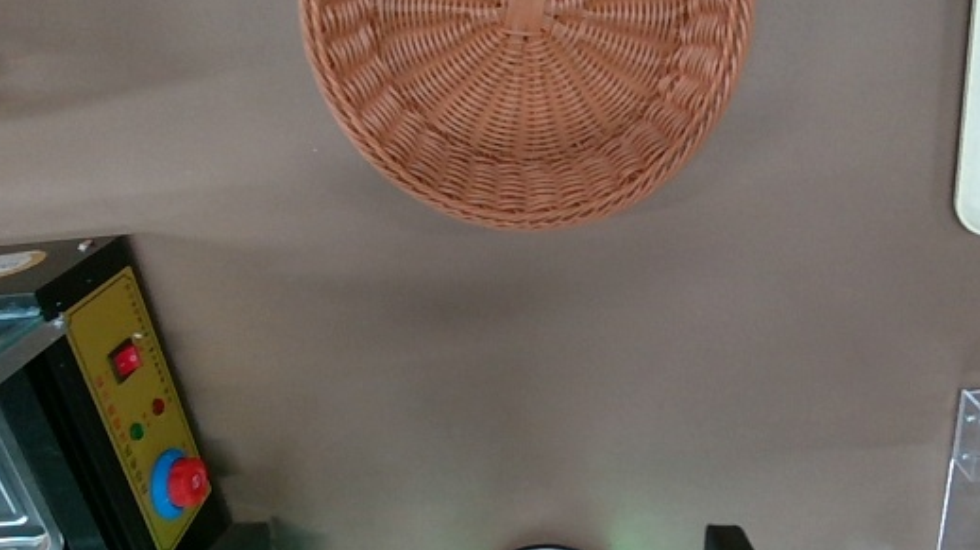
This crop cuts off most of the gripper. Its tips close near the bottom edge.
Prompt: Please estimate the fingertips' distance from the wicker at column 529, row 6. Round it. Don't use digits.
Response: Forty-three centimetres

